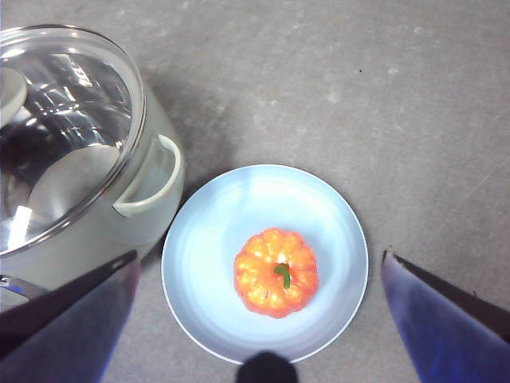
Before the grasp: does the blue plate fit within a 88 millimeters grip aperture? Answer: no
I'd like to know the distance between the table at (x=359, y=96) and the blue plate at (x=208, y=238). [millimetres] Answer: 259 millimeters
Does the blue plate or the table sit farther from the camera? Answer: the table
